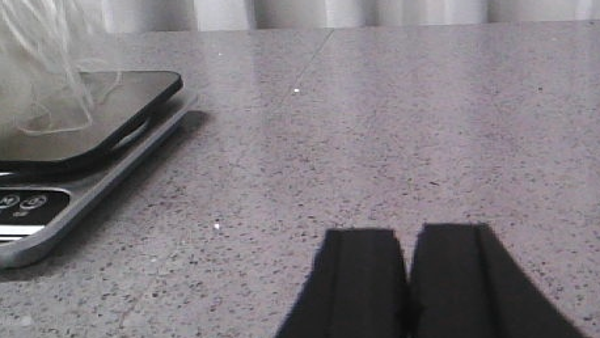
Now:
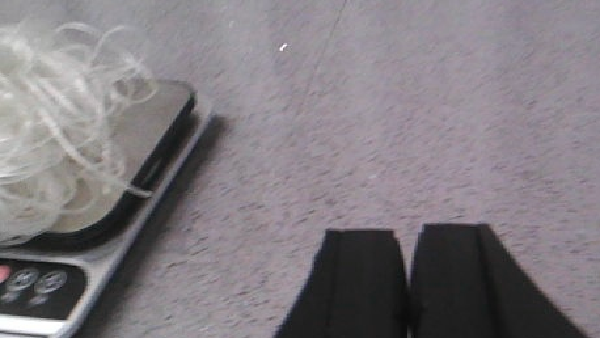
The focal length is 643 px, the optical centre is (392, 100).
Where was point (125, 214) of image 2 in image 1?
[108, 155]
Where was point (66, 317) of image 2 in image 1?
[43, 224]
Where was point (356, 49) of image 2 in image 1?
[335, 66]
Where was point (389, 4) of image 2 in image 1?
[367, 38]
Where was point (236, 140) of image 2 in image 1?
[218, 125]
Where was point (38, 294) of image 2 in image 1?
[19, 210]
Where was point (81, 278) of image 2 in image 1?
[61, 199]
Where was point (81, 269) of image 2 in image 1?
[61, 193]
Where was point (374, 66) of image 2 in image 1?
[351, 75]
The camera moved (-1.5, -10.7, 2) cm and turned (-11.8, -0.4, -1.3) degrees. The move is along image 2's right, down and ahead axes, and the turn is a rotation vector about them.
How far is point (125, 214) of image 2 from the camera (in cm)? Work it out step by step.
Same point in image 1: (108, 155)
Lens distortion: small
With the camera's turn undone = (108, 155) rotated by (11.8, 0.4, 1.3) degrees = (112, 16)
Disparity in y = 16 - 214 = -198 px
Pixels from centre = 16 - 100 = -84 px
Depth = (focal length * move down - pixels from centre * move ahead) / disparity = (643 * (-10.7) - (-84) * 2) / (-198) = (-6880.1 - (-168)) / (-198) = -6712.1 / (-198) = 33.9 cm
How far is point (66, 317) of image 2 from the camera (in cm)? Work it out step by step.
Same point in image 1: (43, 224)
Lens distortion: small
With the camera's turn undone = (43, 224) rotated by (11.8, 0.4, 1.3) degrees = (53, 82)
Disparity in y = 82 - 317 = -235 px
Pixels from centre = 82 - 100 = -18 px
Depth = (focal length * move down - pixels from centre * move ahead) / disparity = (643 * (-10.7) - (-18) * 2) / (-235) = (-6880.1 - (-36)) / (-235) = -6844.1 / (-235) = 29.1 cm
